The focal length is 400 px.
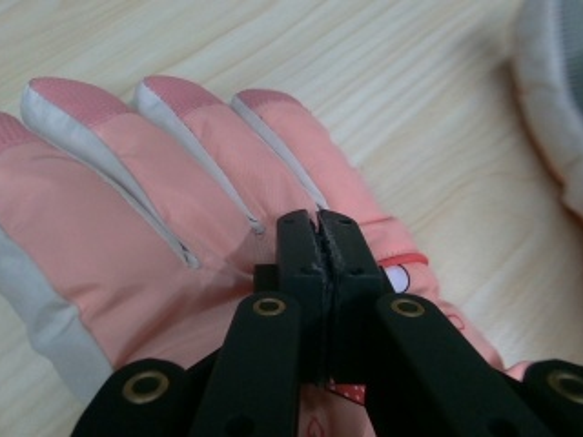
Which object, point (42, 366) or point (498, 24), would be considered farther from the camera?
point (498, 24)

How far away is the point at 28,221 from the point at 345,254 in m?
0.072

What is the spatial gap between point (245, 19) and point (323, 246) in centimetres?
11.9

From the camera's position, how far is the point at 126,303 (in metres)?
0.086

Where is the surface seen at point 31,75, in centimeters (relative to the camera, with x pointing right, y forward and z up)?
(-10.0, 14.8, 5.5)

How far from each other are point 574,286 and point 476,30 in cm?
11.2

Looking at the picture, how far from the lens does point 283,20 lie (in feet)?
0.542

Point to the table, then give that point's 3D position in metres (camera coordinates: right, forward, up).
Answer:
(439, 117), at (0.058, 0.157, 0.040)

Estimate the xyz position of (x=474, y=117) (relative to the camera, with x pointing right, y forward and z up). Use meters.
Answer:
(0.072, 0.158, 0.040)

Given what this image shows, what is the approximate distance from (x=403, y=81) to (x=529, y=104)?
1.84 inches

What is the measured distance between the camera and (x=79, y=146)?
10.2 cm

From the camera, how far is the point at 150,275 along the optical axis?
0.295 ft

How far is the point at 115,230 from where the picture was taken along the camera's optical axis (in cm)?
9.2

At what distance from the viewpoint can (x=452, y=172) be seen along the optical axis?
150mm

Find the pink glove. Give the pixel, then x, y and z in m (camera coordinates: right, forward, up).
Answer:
(166,237), at (-0.031, 0.096, -0.005)

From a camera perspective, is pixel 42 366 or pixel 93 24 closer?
pixel 42 366

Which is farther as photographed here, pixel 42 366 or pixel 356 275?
pixel 42 366

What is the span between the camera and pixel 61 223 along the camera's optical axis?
89 millimetres

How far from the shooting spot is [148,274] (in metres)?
0.090
